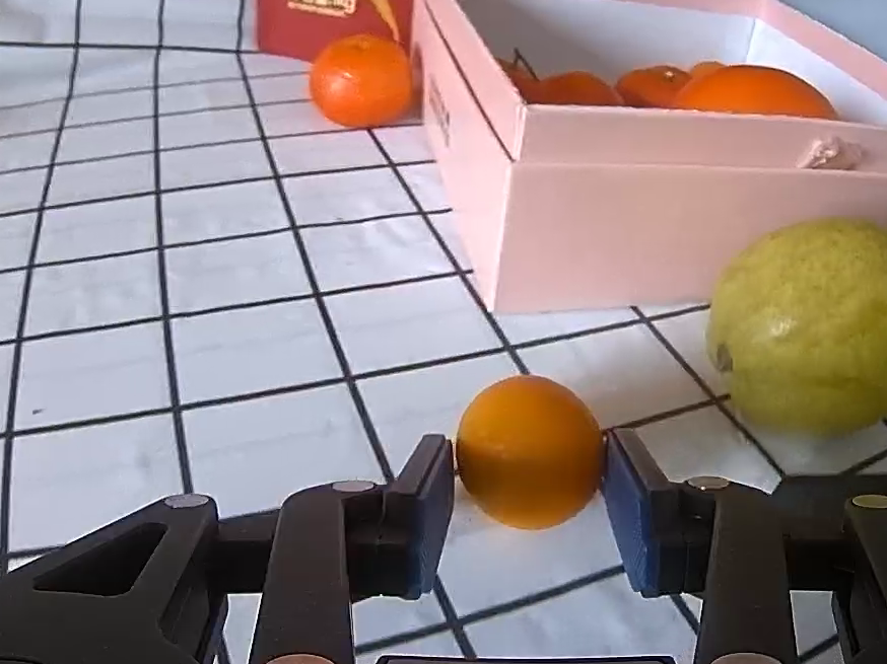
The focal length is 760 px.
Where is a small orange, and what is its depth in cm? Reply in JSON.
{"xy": [528, 440], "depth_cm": 14.3}
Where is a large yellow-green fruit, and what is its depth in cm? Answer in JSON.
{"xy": [826, 311], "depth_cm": 17.4}
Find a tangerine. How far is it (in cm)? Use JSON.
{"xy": [742, 87], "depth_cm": 25.0}
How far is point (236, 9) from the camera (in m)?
0.39
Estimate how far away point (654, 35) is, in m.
0.39
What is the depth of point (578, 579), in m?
0.16
